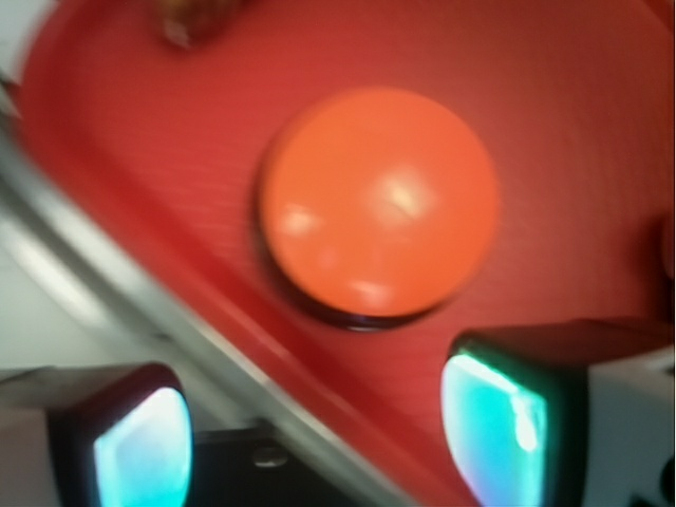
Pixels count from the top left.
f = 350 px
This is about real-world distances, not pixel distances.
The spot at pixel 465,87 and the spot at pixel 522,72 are three centimetres apart.
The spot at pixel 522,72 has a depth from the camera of fourteen centimetres.
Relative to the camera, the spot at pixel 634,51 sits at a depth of fifteen centimetres.
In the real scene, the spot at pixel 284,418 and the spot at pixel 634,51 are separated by twenty-three centimetres, point to point.
